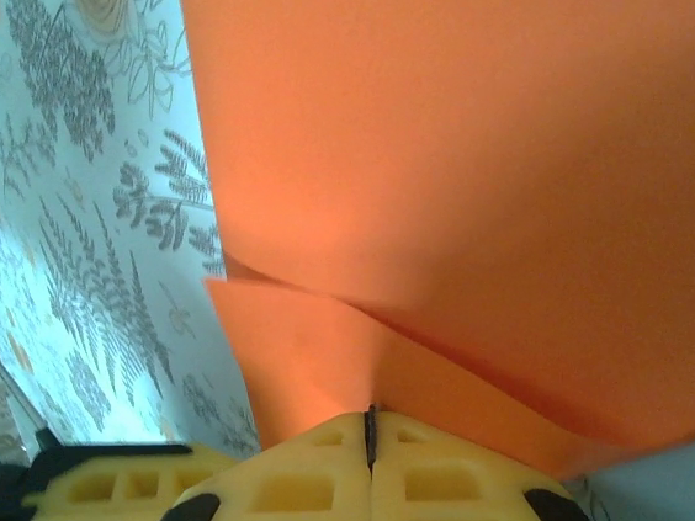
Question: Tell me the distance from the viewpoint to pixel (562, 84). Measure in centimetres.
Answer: 5.3 centimetres

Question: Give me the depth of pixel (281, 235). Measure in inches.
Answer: 3.9 inches

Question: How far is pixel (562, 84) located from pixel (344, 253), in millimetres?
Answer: 46 millimetres

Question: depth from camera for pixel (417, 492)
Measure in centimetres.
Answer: 7.1 centimetres

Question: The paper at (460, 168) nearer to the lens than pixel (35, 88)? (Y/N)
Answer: Y

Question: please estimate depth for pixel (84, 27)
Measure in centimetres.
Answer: 13.8 centimetres

